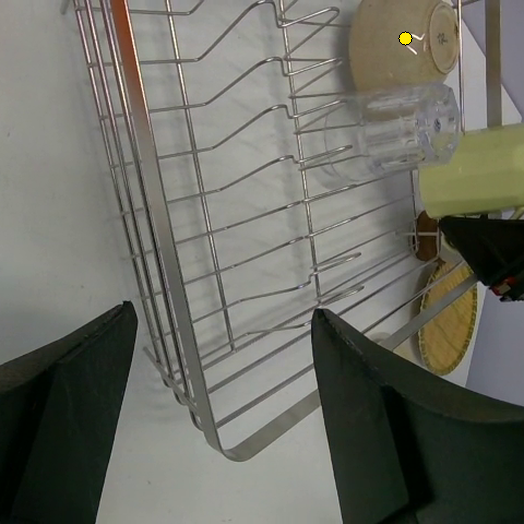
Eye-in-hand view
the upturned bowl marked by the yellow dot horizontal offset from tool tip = 15 cm to the right.
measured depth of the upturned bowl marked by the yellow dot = 37 cm.
